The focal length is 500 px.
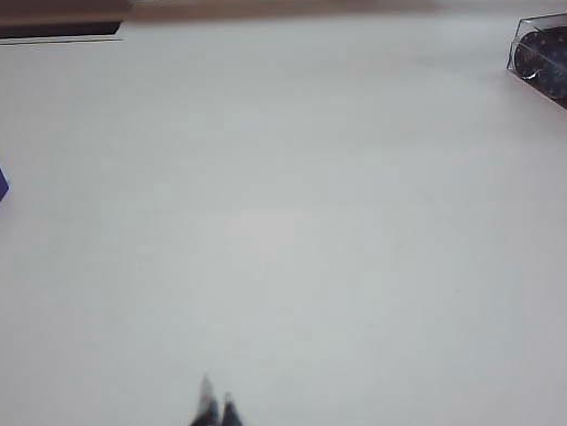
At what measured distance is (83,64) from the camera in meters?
0.518

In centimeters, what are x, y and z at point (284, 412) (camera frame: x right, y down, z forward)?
(0.0, 8.5, 21.2)

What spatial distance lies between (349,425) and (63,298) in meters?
0.162

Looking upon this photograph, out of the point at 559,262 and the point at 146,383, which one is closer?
the point at 146,383

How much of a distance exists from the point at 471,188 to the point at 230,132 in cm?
18.5

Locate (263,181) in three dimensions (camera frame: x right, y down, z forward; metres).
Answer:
(-0.014, -0.022, 0.346)

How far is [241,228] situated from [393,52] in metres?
0.312

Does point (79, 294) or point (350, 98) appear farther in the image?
point (350, 98)

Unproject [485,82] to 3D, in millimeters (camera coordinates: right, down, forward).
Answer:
(183, -118, 462)

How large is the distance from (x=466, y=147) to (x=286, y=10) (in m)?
0.362

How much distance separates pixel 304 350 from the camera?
237 mm

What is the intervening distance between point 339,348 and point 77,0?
1.969 feet

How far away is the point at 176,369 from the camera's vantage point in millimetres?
229

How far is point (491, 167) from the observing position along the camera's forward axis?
0.356 m

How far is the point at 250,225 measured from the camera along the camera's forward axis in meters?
0.309

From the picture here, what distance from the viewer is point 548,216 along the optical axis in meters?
0.312

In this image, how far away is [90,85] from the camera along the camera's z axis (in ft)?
1.567

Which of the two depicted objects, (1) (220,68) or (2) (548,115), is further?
(1) (220,68)

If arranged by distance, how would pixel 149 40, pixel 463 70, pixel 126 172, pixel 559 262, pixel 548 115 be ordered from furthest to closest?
1. pixel 149 40
2. pixel 463 70
3. pixel 548 115
4. pixel 126 172
5. pixel 559 262

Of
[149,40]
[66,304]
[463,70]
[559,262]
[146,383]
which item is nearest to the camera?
[146,383]

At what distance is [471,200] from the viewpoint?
32.6 centimetres

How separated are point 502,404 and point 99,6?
0.645 metres

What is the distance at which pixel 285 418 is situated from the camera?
210mm
